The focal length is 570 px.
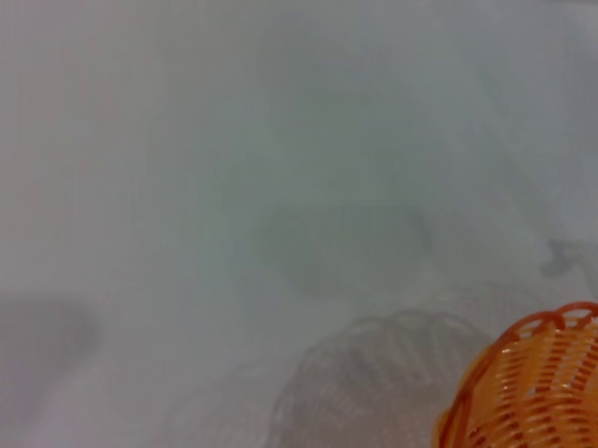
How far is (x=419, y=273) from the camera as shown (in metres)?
0.331

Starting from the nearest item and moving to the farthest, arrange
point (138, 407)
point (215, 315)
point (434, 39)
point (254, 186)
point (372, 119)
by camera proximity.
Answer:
point (138, 407) < point (215, 315) < point (254, 186) < point (372, 119) < point (434, 39)

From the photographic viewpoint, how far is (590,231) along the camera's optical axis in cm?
43.0

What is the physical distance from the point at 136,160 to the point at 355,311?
135 millimetres

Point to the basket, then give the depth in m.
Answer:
(524, 392), 0.306 m

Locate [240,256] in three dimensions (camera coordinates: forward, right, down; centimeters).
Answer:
(28.1, -2.6, 1.5)

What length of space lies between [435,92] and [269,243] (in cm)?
20.0

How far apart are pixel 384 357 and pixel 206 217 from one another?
11.6cm

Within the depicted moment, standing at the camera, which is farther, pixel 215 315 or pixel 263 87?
pixel 263 87

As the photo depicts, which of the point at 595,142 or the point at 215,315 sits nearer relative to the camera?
the point at 215,315

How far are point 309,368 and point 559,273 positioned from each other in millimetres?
214

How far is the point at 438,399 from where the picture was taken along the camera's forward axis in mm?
300

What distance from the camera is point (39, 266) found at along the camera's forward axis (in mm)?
235

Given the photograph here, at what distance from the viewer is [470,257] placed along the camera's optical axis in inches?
14.09

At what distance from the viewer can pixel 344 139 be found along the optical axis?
350mm

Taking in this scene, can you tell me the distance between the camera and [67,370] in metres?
0.223

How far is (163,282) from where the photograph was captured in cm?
25.6

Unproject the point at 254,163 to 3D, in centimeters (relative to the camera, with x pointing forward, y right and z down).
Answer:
(31.0, -2.1, -3.4)
